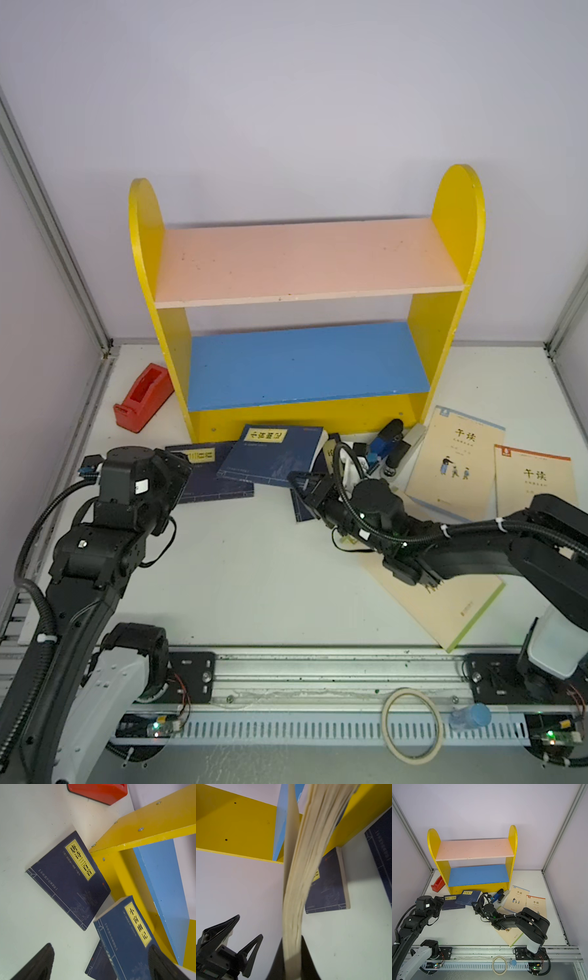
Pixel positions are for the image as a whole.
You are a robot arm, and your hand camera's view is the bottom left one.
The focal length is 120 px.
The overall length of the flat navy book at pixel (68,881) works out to 7.5 in.
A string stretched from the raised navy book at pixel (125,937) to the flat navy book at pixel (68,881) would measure 6.4 in.
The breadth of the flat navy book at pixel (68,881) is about 5.4 in.
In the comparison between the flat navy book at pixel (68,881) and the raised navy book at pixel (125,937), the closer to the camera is the raised navy book.
